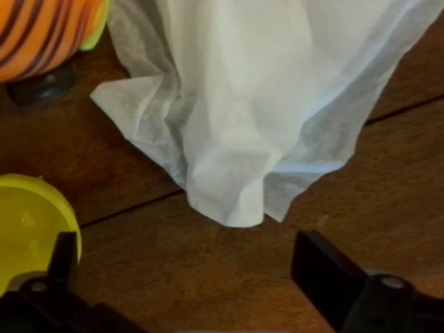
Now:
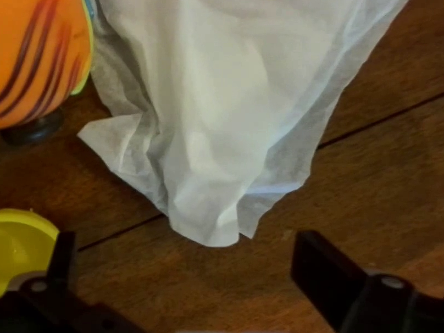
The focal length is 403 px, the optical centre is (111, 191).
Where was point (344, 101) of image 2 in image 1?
[403, 70]
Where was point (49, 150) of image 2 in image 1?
[61, 114]
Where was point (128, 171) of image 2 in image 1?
[144, 139]
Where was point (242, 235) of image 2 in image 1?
[268, 217]
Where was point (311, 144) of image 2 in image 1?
[358, 118]
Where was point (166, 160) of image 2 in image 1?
[187, 128]
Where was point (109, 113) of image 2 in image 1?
[127, 74]
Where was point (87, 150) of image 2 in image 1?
[101, 114]
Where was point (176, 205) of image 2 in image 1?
[195, 179]
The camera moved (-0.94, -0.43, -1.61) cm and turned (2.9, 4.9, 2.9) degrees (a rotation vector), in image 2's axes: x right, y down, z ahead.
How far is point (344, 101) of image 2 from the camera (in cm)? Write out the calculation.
In image 1: (403, 70)
Lens distortion: small
With the camera's turn undone = (403, 70) rotated by (-2.9, -4.9, -2.9) degrees = (344, 85)
Parallax in y = 85 - 101 = -16 px
Pixels from centre = 85 - 191 = -106 px
Depth = (focal length * move down - pixels from centre * move ahead) / parallax = (403 * (-0.43) - (-106) * (-1.61)) / (-16) = (-173.29 - 170.66) / (-16) = -343.95 / (-16) = 21.5 cm
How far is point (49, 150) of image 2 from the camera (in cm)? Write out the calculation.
In image 1: (61, 114)
Lens distortion: small
With the camera's turn undone = (61, 114) rotated by (-2.9, -4.9, -2.9) degrees = (23, 137)
Parallax in x = 23 - 49 = -26 px
Pixels from centre = 23 - 111 = -88 px
Depth = (focal length * move right - pixels from centre * move ahead) / parallax = (403 * (-0.94) - (-88) * (-1.61)) / (-26) = (-378.82 - 141.68) / (-26) = -520.5 / (-26) = 20.0 cm
